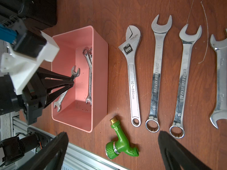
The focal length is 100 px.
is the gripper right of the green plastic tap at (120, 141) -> no
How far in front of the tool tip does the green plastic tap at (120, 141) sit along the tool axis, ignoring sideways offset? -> approx. 10.2 cm
